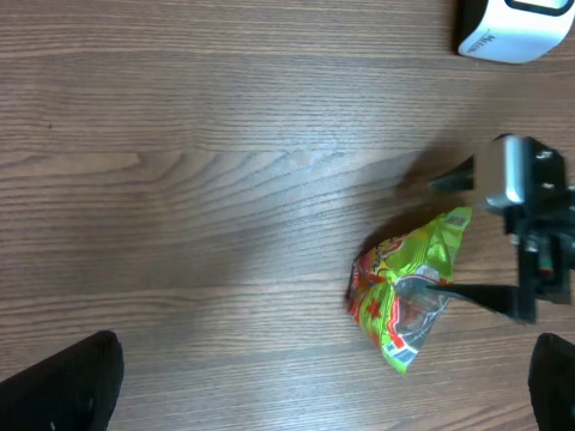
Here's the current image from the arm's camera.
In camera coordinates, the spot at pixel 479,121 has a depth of 39.3 cm.
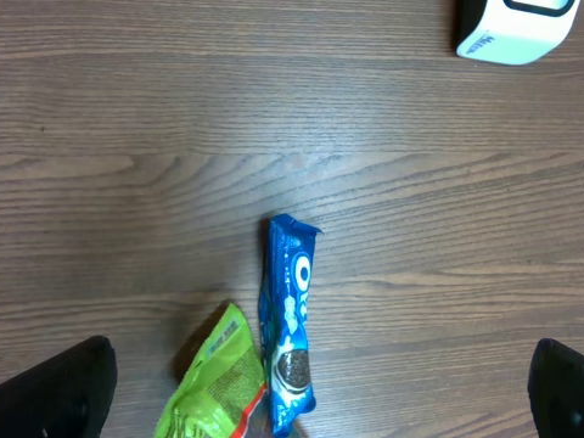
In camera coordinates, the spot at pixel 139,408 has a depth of 36.0 cm.
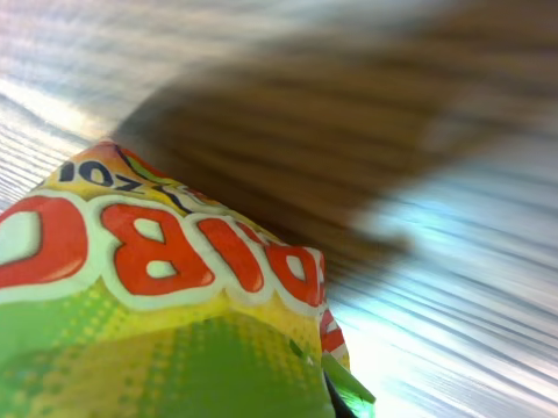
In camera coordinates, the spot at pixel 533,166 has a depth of 7.2 cm.
